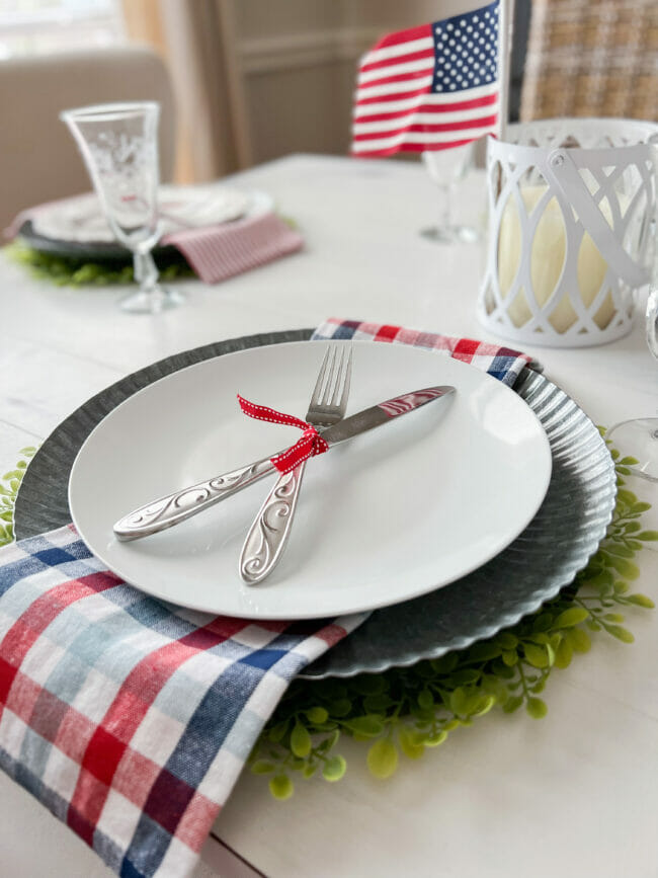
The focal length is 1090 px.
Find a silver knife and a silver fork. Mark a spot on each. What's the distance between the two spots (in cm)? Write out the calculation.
Silver knife: pixel (241, 478), depth ≈ 61.3 cm
Silver fork: pixel (290, 483), depth ≈ 61.5 cm
Difference across the image ≈ 2.8 cm
Depth difference = 61.5 - 61.3 = 0.2 cm
Total distance = √(difference across the image² + depth difference²) = √(2.8² + 0.2²) = 2.8 cm
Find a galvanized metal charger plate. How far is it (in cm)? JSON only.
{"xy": [427, 613], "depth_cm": 54.8}
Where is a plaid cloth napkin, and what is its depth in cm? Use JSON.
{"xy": [433, 341], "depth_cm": 79.0}
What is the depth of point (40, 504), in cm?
63.6
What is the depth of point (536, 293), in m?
0.827
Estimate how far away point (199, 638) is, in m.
0.546
